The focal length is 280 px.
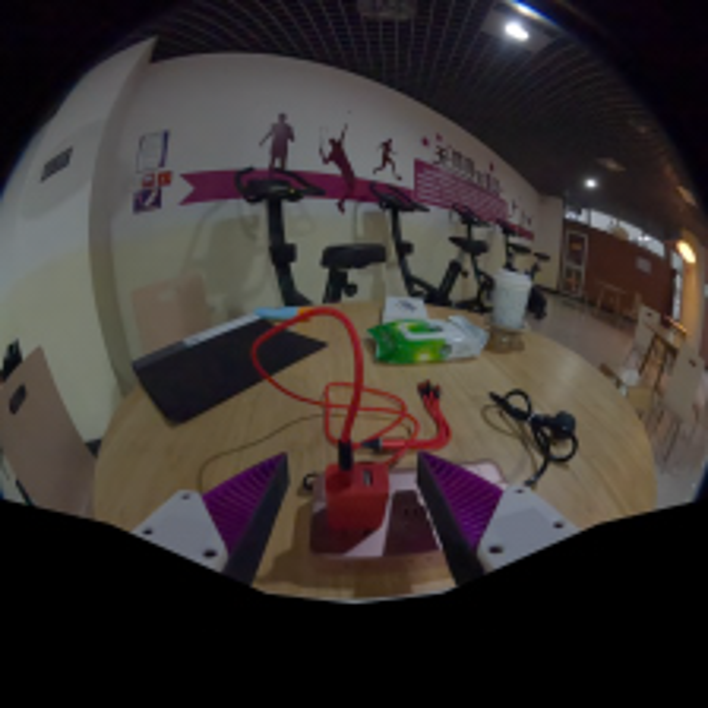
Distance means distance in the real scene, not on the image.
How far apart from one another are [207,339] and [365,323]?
13.71 inches

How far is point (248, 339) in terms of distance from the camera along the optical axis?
1.678 ft

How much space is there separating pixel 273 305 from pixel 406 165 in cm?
189.6

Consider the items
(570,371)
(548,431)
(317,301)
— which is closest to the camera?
(548,431)

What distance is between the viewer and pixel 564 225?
190.99 inches

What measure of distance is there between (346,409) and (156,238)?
1.73 metres

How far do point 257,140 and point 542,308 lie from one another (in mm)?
4242

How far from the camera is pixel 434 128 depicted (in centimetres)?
226.5

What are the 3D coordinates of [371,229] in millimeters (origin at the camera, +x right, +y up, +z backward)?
(153, 1110, -2308)

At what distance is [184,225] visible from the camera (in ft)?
4.49

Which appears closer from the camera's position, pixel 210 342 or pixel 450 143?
pixel 210 342

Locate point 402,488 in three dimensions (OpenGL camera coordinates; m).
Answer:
(0.038, -0.106, -0.196)

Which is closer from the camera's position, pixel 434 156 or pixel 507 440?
pixel 507 440

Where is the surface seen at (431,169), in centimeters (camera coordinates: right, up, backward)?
(85.1, 203.0, -247.0)

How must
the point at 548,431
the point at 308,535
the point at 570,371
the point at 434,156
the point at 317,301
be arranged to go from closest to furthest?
1. the point at 308,535
2. the point at 548,431
3. the point at 570,371
4. the point at 317,301
5. the point at 434,156

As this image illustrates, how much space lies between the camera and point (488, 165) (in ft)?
10.26

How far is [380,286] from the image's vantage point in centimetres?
262.6

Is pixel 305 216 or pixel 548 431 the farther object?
pixel 305 216

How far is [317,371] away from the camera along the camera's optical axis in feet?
1.41

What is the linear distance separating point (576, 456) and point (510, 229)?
4471mm

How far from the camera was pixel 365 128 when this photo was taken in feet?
6.00

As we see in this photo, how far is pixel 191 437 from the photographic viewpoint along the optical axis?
0.891 feet

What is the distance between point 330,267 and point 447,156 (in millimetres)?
2791
